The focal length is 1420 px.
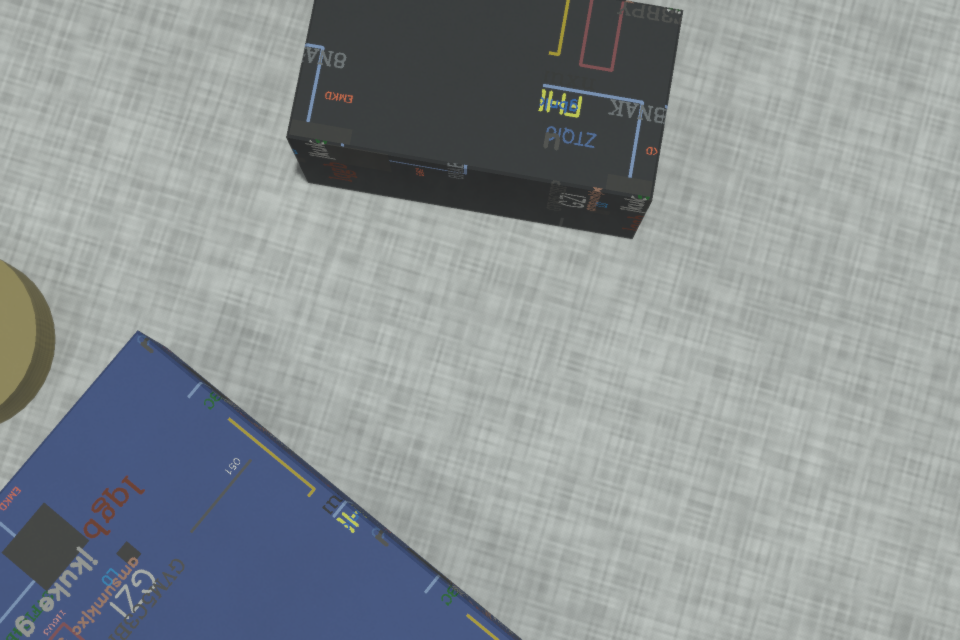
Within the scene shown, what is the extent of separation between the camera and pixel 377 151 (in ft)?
1.263

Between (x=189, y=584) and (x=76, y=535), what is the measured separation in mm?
34

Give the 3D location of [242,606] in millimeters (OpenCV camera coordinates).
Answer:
(-64, 77, 380)

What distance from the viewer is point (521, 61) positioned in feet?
1.275

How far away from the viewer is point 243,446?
15.20 inches

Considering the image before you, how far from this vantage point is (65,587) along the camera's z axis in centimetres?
38.0

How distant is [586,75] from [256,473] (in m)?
0.141

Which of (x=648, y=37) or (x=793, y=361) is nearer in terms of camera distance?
(x=648, y=37)

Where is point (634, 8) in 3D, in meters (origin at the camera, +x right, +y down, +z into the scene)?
(0.043, -0.086, 0.391)

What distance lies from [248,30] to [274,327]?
95mm

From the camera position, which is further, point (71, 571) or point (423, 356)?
point (423, 356)

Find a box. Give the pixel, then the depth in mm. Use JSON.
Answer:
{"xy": [490, 105], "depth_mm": 387}

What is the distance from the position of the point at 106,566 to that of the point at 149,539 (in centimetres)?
1.3

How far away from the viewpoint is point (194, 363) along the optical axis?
428mm

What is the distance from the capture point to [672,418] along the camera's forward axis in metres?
0.426

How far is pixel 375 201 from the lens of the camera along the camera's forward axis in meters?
0.436

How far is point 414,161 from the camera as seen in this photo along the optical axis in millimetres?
387

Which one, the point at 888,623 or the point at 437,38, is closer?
the point at 437,38
